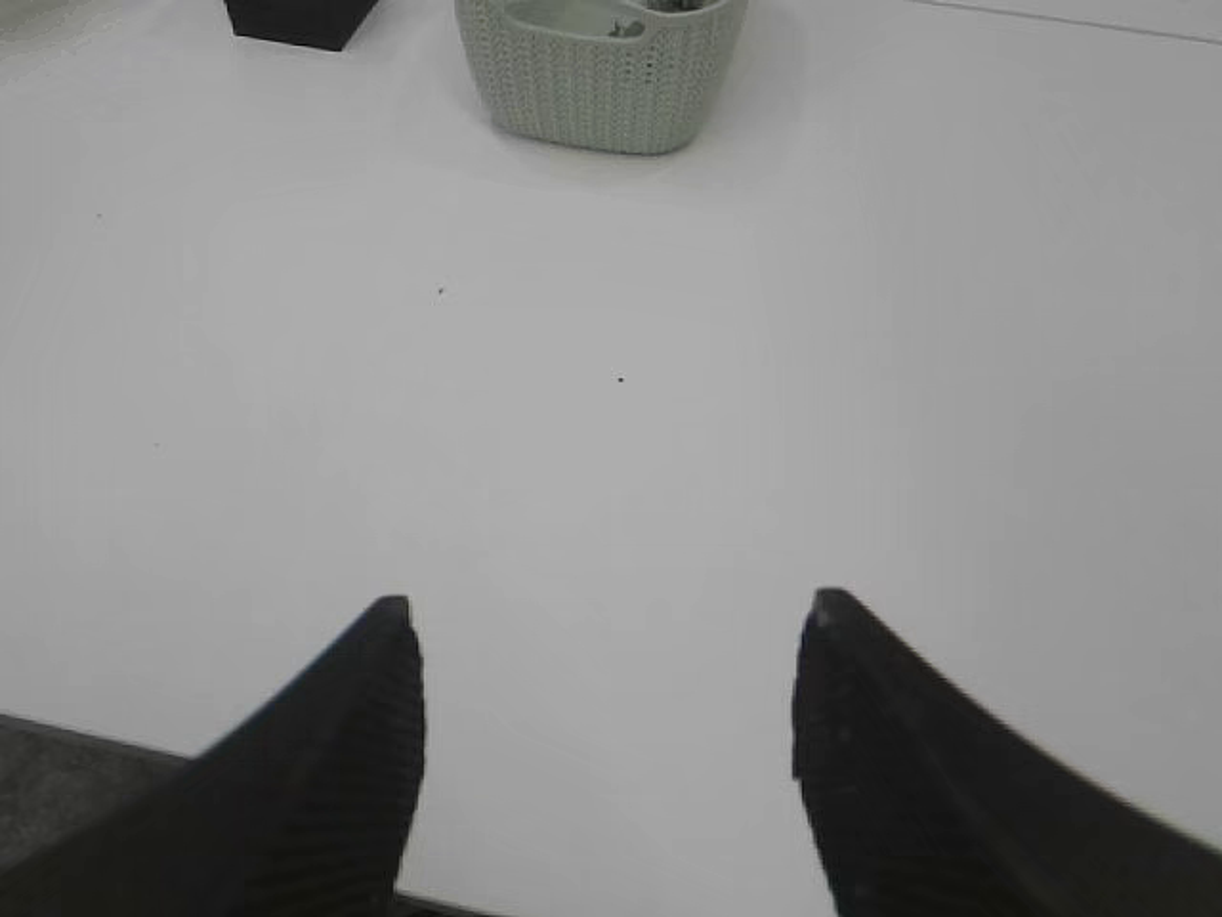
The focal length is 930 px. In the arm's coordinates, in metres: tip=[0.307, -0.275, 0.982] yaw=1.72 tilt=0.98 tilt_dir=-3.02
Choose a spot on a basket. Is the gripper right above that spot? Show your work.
Basket: at (596, 86)
Where the gripper would land: (567, 850)
Error right in the image: about 0.010 m
Error up in the image: about 0.356 m
Image right, in the arm's axes = (cos(yaw), sin(yaw)) = (cos(1.72), sin(1.72)) = (-0.149, 0.989)
Image up, in the arm's axes = (-sin(yaw), cos(yaw)) = (-0.989, -0.149)
Move = error right * image right + error up * image up = 0.010 * (-0.149, 0.989) + 0.356 * (-0.989, -0.149) = (-0.354, -0.043) m
Target = tip + move = (0.307, -0.275) + (-0.354, -0.043) = (-0.047, -0.318) m
Length of the move = sqrt((-0.354)^2 + (-0.043)^2) = 0.357 m
Lined up (within 0.02 m)? 0.357 >= 0.02, so no
